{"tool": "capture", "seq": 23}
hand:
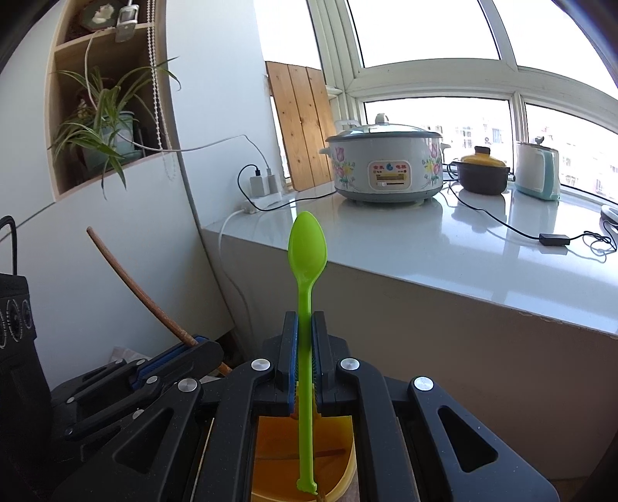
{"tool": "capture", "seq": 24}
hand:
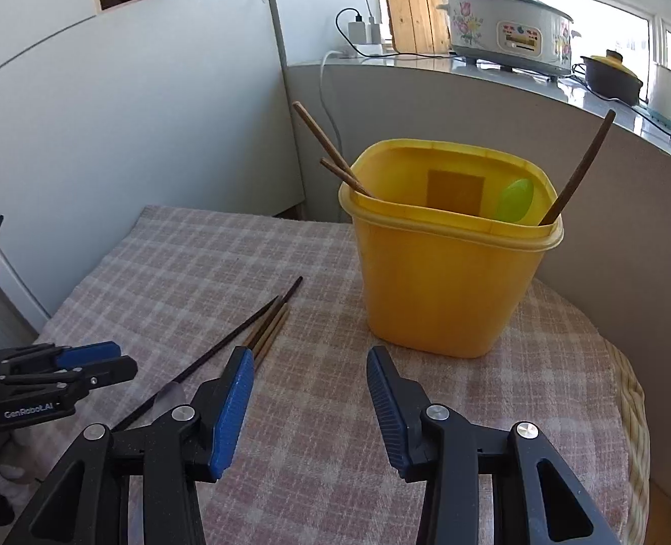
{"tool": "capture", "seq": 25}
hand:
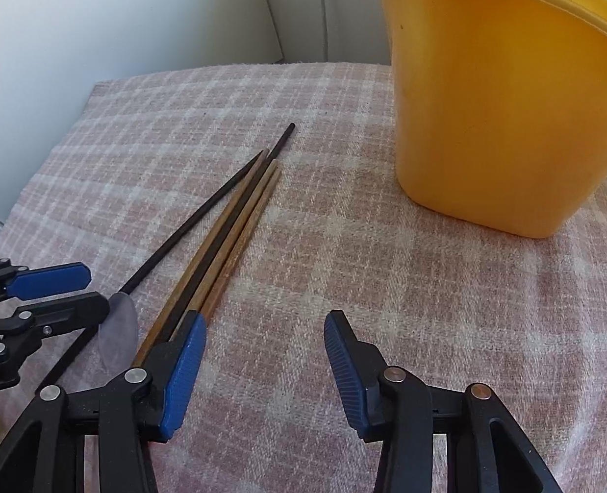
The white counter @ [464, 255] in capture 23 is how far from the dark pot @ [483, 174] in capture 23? about 37 centimetres
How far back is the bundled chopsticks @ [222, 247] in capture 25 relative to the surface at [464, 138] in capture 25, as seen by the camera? about 6 centimetres
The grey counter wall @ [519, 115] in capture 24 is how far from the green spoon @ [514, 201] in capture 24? about 15 centimetres
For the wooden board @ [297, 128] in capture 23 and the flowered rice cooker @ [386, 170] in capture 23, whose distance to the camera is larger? the wooden board
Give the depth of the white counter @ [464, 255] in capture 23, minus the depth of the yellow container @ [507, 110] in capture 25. 16 centimetres
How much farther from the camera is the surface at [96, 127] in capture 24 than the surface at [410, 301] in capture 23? 11 centimetres
